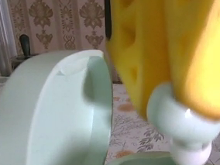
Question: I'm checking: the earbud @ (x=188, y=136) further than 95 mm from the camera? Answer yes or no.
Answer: No

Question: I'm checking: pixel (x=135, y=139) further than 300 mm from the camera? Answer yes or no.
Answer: Yes

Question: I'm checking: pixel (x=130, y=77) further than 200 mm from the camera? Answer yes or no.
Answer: No

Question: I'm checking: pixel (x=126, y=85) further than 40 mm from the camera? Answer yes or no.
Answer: Yes

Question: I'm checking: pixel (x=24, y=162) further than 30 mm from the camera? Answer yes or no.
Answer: Yes

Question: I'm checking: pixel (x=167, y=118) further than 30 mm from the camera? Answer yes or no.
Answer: Yes

